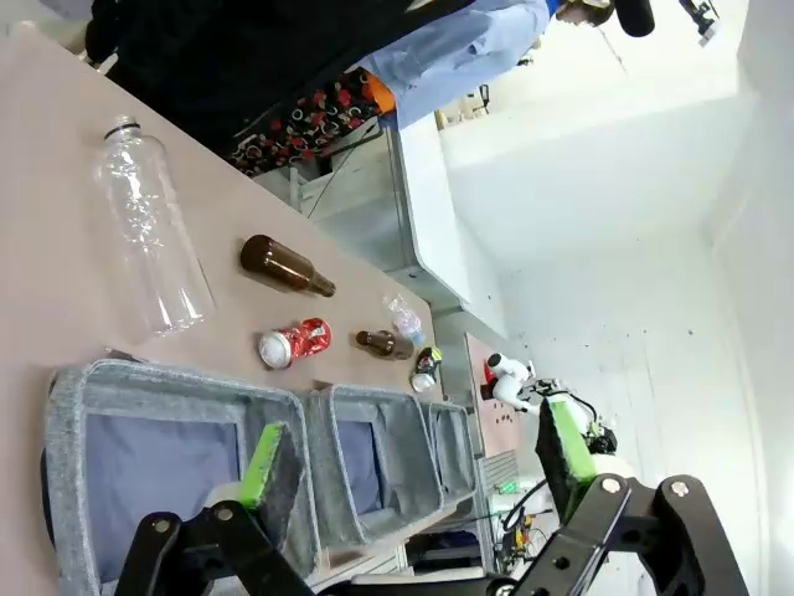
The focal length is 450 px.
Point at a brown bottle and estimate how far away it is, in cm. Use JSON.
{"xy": [263, 255], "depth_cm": 57.0}
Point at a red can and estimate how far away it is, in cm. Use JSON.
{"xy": [282, 347], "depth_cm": 56.4}
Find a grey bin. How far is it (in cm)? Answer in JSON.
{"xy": [412, 499], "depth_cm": 75.7}
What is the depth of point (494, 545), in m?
1.96
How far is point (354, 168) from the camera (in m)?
2.23
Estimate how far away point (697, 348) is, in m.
3.07
